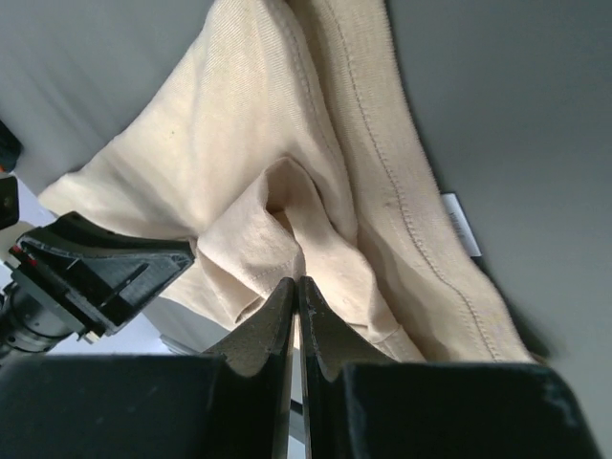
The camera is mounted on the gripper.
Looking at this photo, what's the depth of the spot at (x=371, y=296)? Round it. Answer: 7 in
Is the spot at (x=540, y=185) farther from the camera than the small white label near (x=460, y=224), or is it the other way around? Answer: the small white label near (x=460, y=224)
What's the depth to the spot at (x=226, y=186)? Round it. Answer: 9 in
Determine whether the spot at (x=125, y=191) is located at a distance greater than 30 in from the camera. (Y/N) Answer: N
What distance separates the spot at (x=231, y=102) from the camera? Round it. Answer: 7 in
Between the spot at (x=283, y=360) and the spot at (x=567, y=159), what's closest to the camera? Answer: the spot at (x=283, y=360)
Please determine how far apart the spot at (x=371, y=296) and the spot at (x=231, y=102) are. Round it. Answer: 5 in
